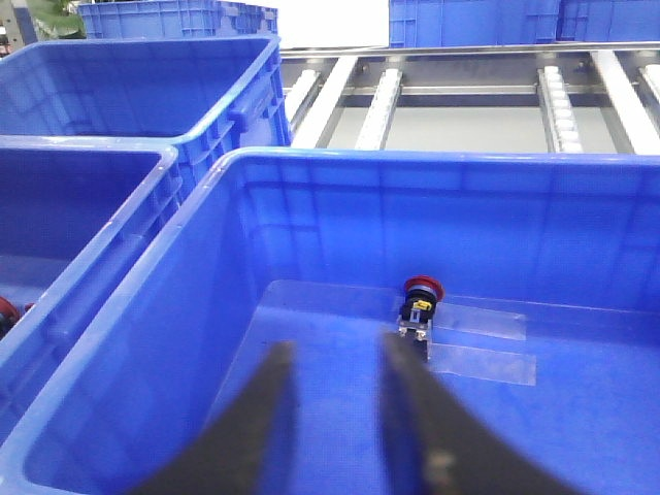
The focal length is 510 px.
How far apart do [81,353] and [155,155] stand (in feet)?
0.789

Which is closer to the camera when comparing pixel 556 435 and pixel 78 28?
pixel 556 435

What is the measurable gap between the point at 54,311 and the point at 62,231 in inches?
11.53

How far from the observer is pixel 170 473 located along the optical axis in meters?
0.070

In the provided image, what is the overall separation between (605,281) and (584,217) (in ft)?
0.250

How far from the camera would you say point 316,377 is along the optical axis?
1.494 ft

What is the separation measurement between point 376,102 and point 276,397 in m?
0.897

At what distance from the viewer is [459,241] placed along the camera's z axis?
469mm

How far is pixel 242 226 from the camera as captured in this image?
1.592 feet

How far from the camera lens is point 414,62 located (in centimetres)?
104.6

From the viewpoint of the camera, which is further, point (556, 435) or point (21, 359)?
point (556, 435)

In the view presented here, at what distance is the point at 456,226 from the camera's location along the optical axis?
0.459 metres

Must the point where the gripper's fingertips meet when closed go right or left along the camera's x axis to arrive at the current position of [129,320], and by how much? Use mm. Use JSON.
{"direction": "left", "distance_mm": 129}

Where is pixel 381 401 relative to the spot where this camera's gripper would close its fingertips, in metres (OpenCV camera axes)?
(0.006, -0.004, -0.032)

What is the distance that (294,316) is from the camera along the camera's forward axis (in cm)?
51.5

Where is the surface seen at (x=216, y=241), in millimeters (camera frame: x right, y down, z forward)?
(-95, 5, 433)

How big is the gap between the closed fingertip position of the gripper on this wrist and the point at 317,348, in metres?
0.373

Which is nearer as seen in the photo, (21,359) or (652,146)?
(21,359)

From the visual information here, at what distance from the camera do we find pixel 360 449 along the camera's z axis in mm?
402

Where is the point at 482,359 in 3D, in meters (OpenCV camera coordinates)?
(0.139, 0.110, 0.456)

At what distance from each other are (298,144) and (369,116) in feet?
0.601

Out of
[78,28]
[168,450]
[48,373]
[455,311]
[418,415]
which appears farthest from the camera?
[78,28]

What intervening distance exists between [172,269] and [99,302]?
0.190ft

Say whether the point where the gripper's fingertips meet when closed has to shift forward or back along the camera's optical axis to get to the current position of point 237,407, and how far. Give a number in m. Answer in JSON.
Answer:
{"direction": "back", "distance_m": 0.028}

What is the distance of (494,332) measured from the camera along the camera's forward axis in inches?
18.72

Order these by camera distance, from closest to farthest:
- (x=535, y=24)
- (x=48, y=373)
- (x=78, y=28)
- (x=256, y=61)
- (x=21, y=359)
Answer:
(x=21, y=359) → (x=48, y=373) → (x=256, y=61) → (x=535, y=24) → (x=78, y=28)

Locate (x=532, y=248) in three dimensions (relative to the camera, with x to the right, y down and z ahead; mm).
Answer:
(183, 11, 455)
